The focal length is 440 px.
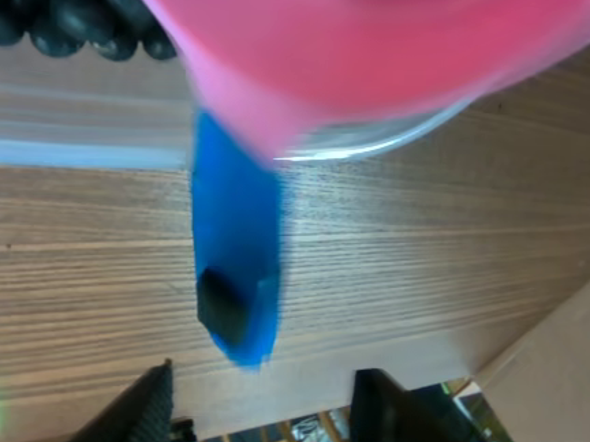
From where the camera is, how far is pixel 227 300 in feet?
0.315

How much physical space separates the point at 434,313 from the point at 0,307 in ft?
1.054

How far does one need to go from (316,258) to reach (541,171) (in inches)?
5.91

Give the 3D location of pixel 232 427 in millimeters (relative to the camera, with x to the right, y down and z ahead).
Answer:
(-60, 200, 420)

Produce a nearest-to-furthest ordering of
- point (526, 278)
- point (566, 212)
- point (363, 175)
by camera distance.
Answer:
point (363, 175), point (566, 212), point (526, 278)

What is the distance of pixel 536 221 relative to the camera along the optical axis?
12.87 inches

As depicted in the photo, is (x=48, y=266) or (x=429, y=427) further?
(x=48, y=266)

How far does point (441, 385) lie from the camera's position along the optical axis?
0.567m

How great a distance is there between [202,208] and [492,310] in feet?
1.331

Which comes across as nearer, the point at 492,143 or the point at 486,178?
the point at 492,143

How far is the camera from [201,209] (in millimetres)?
90

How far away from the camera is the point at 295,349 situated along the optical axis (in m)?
0.341

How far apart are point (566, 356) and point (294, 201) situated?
43.9 centimetres

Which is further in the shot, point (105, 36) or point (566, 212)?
point (566, 212)

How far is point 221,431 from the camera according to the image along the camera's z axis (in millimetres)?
415

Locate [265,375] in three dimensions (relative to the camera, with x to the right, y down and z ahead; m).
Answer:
(-0.024, 0.126, 0.358)

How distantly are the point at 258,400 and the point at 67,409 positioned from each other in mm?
162

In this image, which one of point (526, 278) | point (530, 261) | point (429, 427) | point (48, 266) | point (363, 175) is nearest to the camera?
point (429, 427)

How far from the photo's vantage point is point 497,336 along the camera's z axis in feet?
1.634

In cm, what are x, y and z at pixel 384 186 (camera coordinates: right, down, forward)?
(4.6, -1.8, 23.5)

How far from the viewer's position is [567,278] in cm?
44.2

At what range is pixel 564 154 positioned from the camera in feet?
0.905
